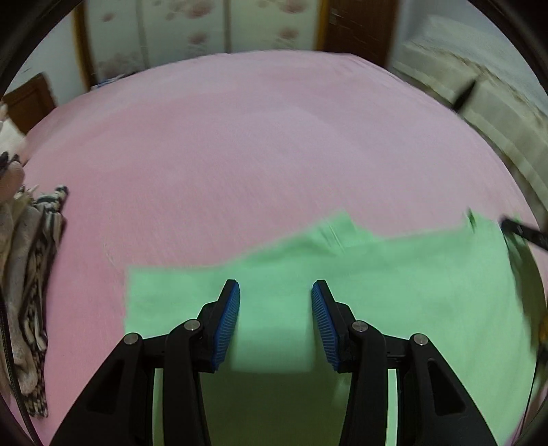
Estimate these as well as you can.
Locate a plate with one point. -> not in view
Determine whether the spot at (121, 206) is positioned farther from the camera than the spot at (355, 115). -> no
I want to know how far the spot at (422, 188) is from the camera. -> about 15.4 centimetres
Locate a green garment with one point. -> (394, 274)
